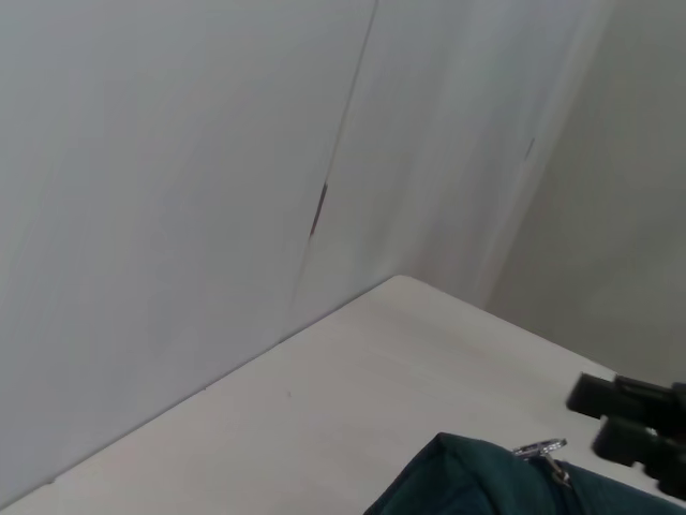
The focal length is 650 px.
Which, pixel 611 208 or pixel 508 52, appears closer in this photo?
pixel 508 52

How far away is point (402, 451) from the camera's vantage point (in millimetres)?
492

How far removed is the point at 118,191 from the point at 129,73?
5.4 centimetres

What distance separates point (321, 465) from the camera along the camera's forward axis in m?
0.449

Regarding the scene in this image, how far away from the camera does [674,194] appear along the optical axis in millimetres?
1390

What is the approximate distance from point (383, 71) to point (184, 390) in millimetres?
269

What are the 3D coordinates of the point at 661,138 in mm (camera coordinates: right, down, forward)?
(680, -254, 1377)

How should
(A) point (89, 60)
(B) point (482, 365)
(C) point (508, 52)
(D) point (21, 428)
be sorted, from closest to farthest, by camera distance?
(A) point (89, 60) < (D) point (21, 428) < (B) point (482, 365) < (C) point (508, 52)

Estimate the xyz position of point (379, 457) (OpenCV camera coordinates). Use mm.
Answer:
(32, 143, 475)

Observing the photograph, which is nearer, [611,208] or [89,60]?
[89,60]

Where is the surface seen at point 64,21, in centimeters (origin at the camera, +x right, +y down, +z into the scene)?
(-9.6, -8.5, 23.4)

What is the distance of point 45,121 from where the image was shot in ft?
0.806

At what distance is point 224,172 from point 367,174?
204 mm

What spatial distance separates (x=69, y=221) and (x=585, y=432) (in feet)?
1.625

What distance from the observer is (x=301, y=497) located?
417 mm

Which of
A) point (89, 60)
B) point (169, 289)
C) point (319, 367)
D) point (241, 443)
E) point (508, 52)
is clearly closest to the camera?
point (89, 60)

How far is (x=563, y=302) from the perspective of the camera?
1.551 meters

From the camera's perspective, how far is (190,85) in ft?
1.001

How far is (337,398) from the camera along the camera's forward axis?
526 mm

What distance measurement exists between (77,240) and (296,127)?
0.167 metres

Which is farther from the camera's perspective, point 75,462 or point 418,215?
point 418,215

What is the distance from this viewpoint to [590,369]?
2.380 ft

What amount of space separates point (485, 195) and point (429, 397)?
0.494 meters
